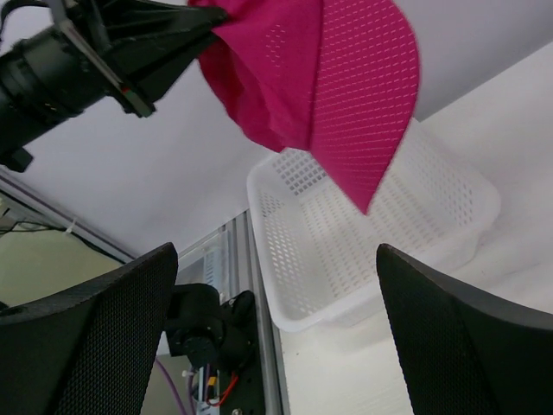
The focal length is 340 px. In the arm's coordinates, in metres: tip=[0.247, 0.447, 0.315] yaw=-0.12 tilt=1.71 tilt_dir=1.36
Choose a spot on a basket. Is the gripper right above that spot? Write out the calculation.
Basket: at (449, 216)
Going straight down, the gripper lands: below the picture
Offset right in the picture ~ 0.082 m
Offset up in the picture ~ 0.213 m
Picture right, in the arm's axes = (cos(yaw), sin(yaw)) = (cos(-0.12), sin(-0.12)) = (0.993, -0.120)
Picture up, in the arm's axes = (-sin(yaw), cos(yaw)) = (0.120, 0.993)
Move = offset right * picture right + offset up * picture up = 0.082 * (0.993, -0.120) + 0.213 * (0.120, 0.993) = (0.107, 0.202) m
Goal = tip + move = (0.247, 0.447) + (0.107, 0.202) = (0.354, 0.649) m
Distance to move = sqrt(0.107**2 + 0.202**2) = 0.229 m
Lined up (within 0.02 m)? 0.229 >= 0.02, so no
